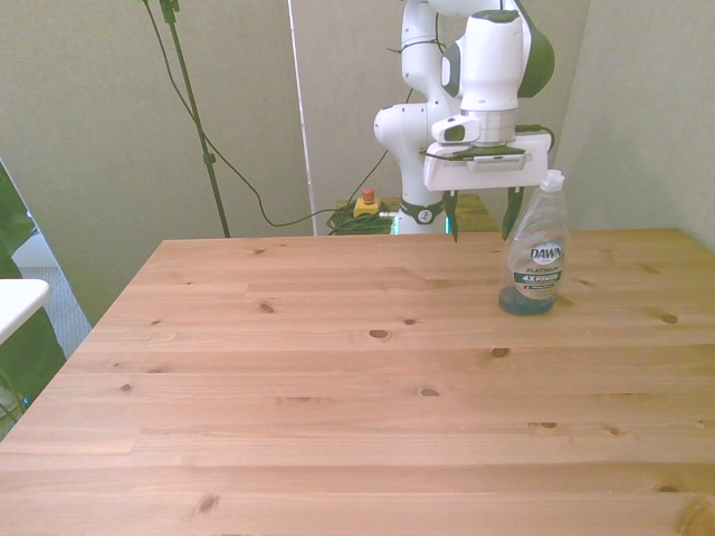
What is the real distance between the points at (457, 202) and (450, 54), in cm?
23.1
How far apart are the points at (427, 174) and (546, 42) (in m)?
0.277
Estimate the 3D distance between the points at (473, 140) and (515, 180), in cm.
10.8
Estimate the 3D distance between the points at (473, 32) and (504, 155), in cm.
18.7
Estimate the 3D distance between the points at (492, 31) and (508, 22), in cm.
2.6
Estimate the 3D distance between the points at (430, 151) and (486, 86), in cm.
12.3
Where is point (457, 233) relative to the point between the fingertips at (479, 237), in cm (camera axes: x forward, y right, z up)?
-1.4, -4.3, 0.5
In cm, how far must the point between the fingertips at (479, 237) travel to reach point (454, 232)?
5.1
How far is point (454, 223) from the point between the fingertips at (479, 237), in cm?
5.9
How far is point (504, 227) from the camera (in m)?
0.767
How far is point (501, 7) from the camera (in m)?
0.762
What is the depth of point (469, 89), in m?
0.649
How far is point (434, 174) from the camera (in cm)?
71.2
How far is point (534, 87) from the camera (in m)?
0.717
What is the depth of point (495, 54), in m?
0.609
